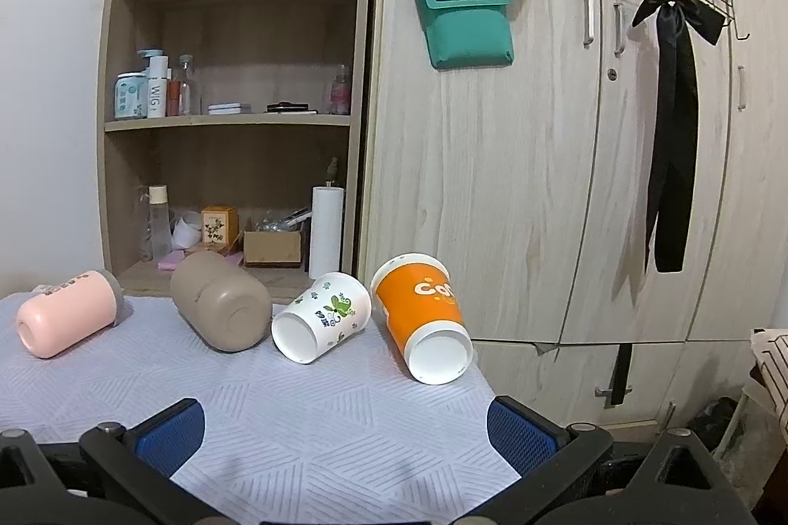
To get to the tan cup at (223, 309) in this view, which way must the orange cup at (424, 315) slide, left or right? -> left
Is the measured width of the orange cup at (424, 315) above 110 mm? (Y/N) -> N
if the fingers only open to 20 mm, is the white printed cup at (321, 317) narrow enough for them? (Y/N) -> N
